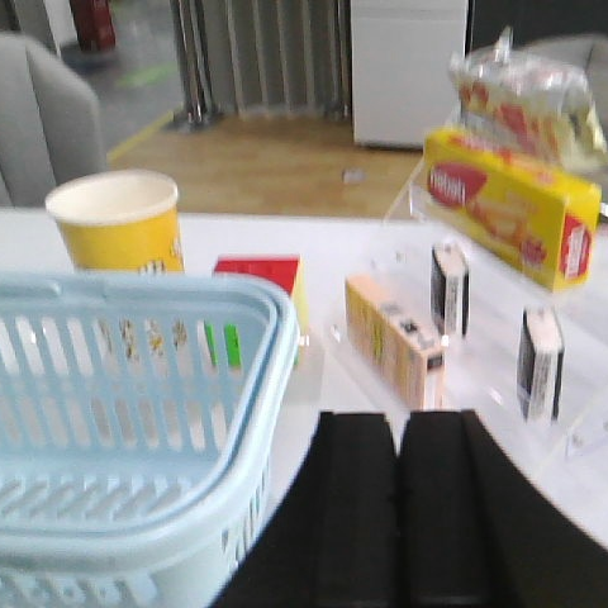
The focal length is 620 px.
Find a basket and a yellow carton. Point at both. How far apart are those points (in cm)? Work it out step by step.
Basket: pixel (127, 442), depth ~ 51.5 cm
Yellow carton: pixel (526, 209), depth ~ 49.7 cm
Difference in the image plane ~ 37.5 cm
Depth difference = 51.5 - 49.7 = 1.8 cm
Total distance = sqrt(difference in the image plane**2 + depth difference**2) = sqrt(37.5**2 + 1.8**2) = 37.5 cm
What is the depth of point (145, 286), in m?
0.45
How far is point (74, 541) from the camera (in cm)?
26.3
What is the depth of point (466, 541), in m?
0.08
